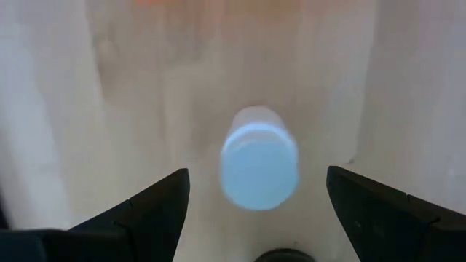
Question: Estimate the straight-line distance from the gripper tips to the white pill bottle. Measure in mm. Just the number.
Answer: 19

